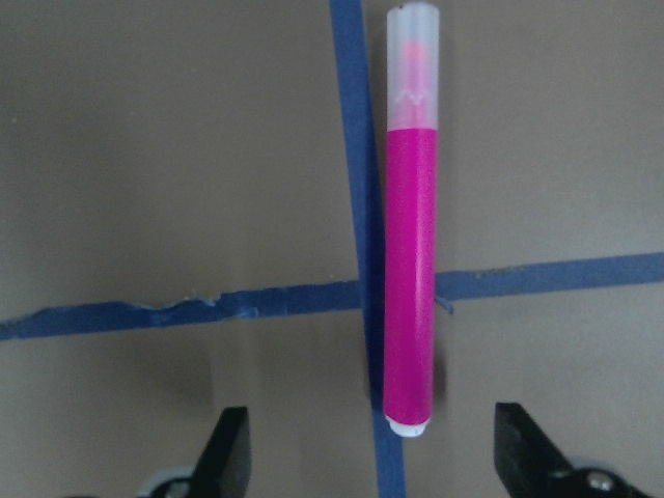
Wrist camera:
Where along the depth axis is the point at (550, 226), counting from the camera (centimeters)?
16.1 cm.
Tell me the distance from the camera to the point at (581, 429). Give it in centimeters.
17.1 cm.
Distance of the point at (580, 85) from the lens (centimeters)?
15.5 cm.
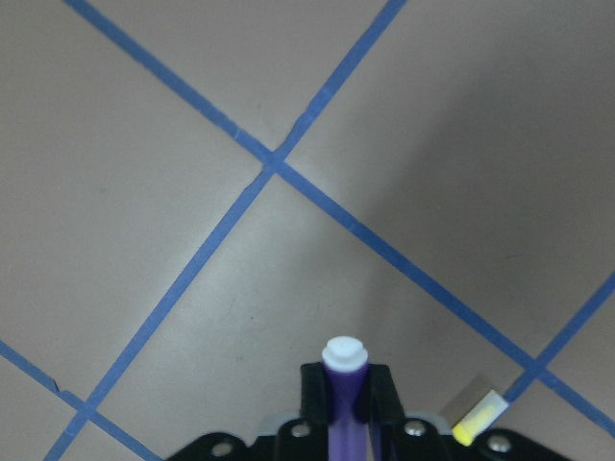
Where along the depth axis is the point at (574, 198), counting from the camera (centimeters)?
30.4 cm.
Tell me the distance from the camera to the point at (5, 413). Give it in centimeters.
34.3 cm.
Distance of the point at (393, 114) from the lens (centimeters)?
30.0 cm.
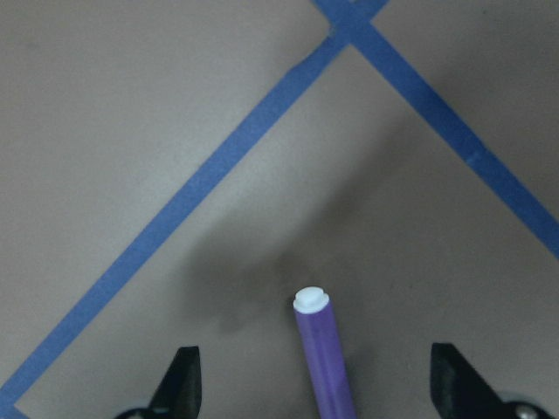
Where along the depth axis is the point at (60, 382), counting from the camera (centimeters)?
19.1 cm.
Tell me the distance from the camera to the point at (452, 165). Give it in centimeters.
16.1 cm.
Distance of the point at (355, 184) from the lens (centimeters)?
16.4 cm.
